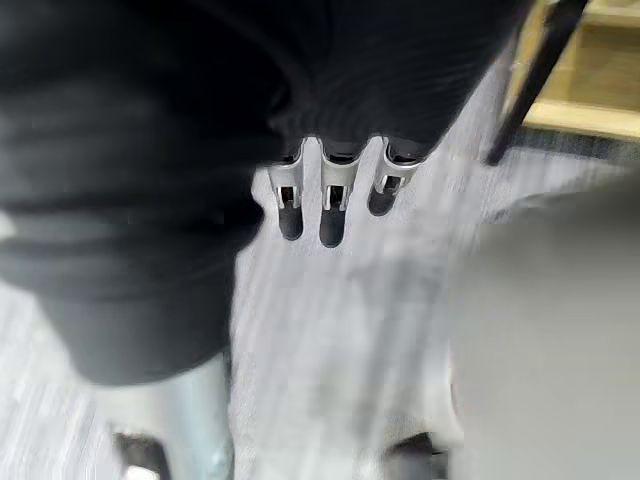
### Estimate the real-world distance between the spot at column 129, row 446 and the spot at column 175, row 436.
1.8 centimeters

### Looking at this photo, is the spot at column 129, row 446 or the spot at column 342, row 209 farther from where the picture was taken?
the spot at column 342, row 209

### Does the spot at column 291, row 399 or the spot at column 533, row 216 sit farther from the camera?
the spot at column 291, row 399

### Could you check which is nearer to the camera, the spot at column 14, row 428 or the spot at column 155, row 403?
the spot at column 155, row 403

### Kindly provide the distance between the spot at column 14, row 428 and the spot at column 155, row 403.
91.9 centimeters

### Has the spot at column 175, row 436 got more than 6 centimeters of space between it and the camera? (Y/N)
Y

